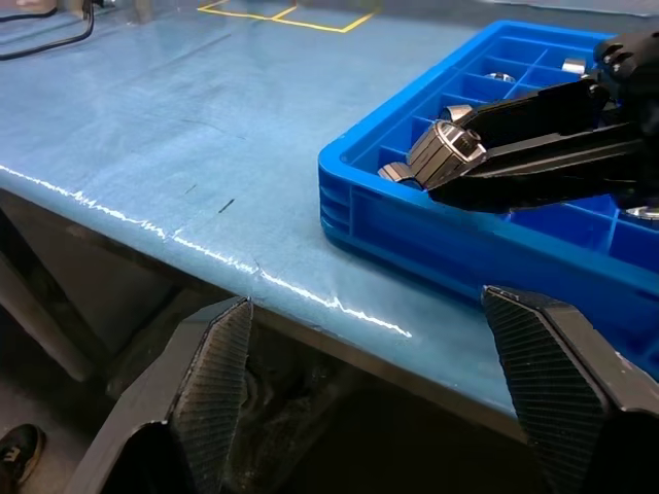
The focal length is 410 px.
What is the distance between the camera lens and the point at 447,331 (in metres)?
0.216

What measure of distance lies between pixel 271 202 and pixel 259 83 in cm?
23.1

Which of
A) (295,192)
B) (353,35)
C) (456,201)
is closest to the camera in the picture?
(456,201)

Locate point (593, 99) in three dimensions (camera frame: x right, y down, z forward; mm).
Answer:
(119, -69, 183)

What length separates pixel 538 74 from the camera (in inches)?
14.90

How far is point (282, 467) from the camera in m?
0.766

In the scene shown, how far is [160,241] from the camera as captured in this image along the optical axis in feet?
0.912

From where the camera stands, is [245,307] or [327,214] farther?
[327,214]

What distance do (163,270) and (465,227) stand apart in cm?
20.9

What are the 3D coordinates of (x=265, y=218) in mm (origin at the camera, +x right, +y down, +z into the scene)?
(-47, -23, 289)

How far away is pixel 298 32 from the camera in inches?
23.69

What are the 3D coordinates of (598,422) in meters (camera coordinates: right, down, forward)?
(0.042, 0.027, 0.064)

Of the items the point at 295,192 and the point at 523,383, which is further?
the point at 295,192

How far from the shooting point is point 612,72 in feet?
0.515

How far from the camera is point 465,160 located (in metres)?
0.162

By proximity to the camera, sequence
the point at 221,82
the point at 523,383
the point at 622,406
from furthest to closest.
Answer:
the point at 221,82
the point at 523,383
the point at 622,406

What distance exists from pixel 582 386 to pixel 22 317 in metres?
0.930

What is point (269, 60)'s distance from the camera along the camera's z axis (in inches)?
20.54

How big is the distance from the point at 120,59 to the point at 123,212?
0.345 m

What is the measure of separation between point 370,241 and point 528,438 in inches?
6.45

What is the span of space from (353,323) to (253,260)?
0.079m

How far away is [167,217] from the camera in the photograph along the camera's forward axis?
292 millimetres
